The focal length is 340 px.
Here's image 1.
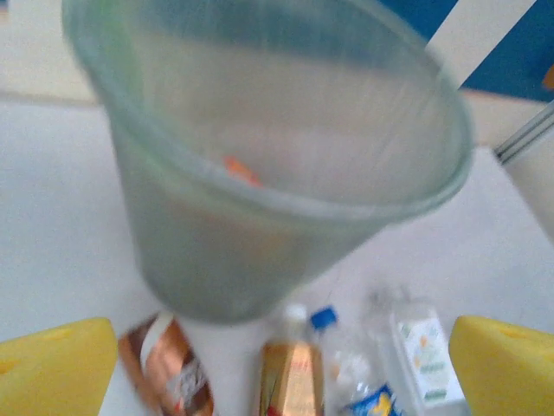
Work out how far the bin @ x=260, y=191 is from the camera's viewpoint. 145mm.
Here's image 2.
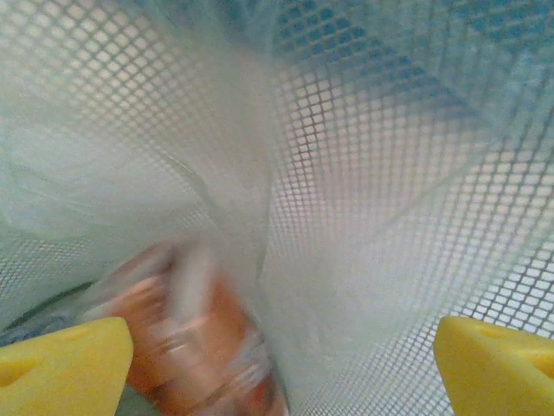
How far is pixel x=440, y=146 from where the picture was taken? 309mm.
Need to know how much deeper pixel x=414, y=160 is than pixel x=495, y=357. 261mm.
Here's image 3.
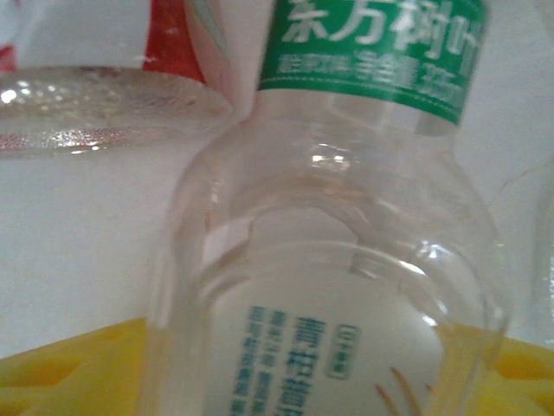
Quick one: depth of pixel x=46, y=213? 103mm.
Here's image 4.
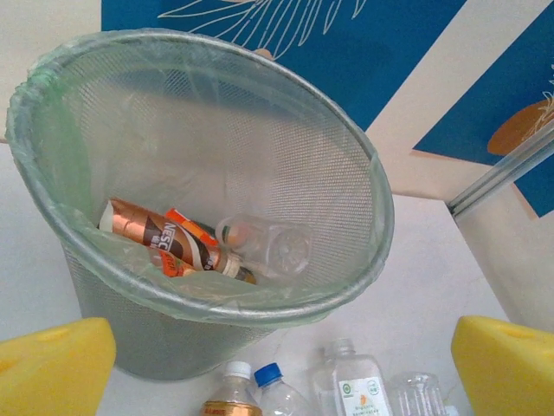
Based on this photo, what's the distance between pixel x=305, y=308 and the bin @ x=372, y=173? 151mm.
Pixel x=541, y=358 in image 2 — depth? 69mm.
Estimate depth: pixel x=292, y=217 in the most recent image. 382mm.
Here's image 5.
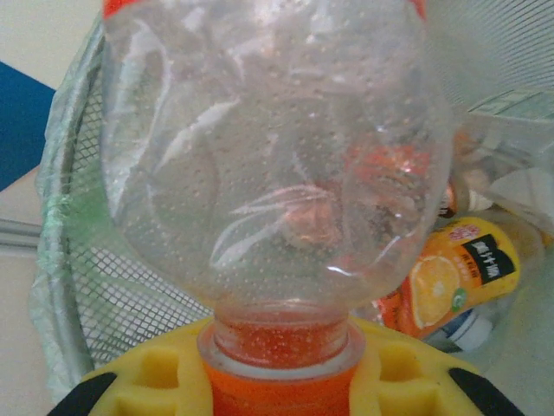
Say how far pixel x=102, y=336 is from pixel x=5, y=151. 362mm.
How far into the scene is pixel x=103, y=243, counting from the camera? 141mm.
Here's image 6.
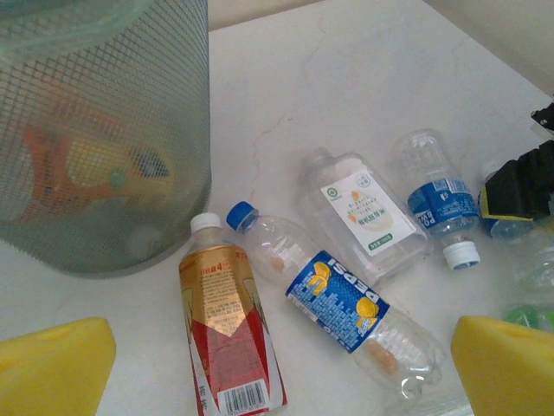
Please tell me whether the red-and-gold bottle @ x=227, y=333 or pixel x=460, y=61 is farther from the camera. Pixel x=460, y=61.
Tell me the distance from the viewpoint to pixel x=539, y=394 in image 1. 63mm.
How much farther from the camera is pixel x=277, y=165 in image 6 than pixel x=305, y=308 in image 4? 242mm.
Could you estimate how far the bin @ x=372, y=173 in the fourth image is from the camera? 292mm.
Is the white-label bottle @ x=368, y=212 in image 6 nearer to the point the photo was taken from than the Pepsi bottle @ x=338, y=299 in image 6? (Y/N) N.
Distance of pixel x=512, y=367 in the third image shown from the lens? 70mm.
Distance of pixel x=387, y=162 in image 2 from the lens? 335mm.
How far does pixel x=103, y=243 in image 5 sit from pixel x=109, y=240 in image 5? 3mm.
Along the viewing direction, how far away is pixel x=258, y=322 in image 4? 176mm.
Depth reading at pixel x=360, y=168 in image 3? 93mm.
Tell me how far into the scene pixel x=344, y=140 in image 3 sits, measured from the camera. 94mm.
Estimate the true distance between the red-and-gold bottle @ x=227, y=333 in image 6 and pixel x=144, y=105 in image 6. 175mm.
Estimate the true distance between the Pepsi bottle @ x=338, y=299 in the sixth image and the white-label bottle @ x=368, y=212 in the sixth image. 99mm.
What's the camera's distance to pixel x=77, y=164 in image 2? 279mm.
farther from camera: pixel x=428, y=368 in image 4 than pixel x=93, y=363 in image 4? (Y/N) Y.
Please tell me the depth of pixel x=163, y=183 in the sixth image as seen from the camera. 256mm.
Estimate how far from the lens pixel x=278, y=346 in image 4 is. 457mm.
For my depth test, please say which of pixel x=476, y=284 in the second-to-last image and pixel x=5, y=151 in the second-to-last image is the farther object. Pixel x=5, y=151 in the second-to-last image.
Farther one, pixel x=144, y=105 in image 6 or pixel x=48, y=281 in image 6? Pixel x=48, y=281 in image 6.
